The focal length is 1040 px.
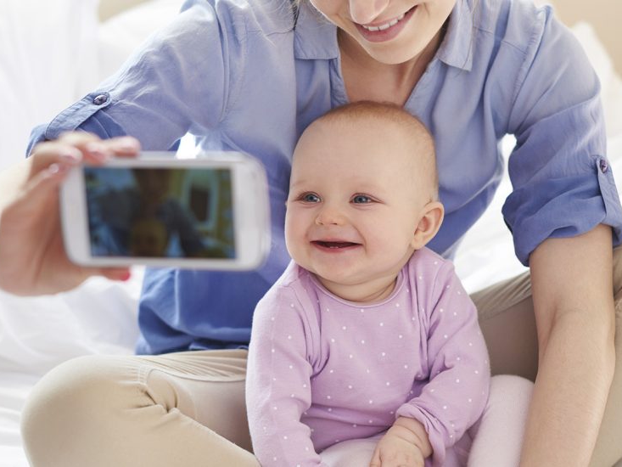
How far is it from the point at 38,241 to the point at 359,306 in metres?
0.35

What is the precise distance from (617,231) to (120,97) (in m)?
0.53

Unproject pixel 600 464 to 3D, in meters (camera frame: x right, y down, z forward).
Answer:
(0.28, 0.22, 1.00)

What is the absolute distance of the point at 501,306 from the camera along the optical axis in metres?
1.14

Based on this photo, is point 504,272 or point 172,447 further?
point 504,272

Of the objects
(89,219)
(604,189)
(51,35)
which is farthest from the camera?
(51,35)

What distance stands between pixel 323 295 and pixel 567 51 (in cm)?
38

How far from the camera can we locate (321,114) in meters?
1.12

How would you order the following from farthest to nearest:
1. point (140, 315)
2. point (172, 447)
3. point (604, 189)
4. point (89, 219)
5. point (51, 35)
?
point (51, 35), point (140, 315), point (604, 189), point (172, 447), point (89, 219)

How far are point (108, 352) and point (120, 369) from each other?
400mm

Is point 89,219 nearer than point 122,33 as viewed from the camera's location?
Yes

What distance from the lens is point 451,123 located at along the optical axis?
44.1 inches

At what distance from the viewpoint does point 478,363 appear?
1.02 metres

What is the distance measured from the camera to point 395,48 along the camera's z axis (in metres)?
1.00

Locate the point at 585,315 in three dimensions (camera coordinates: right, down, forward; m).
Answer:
(0.27, 0.08, 1.01)

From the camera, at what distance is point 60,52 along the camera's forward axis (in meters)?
1.60

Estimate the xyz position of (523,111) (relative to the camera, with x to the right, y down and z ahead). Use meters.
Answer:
(0.23, -0.13, 1.12)

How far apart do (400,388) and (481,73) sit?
35 cm

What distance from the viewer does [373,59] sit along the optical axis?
1.10 m

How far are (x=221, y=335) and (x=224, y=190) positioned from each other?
51cm

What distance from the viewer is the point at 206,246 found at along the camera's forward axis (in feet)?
2.26

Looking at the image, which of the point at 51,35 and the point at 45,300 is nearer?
the point at 45,300

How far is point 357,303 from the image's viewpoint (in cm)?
102
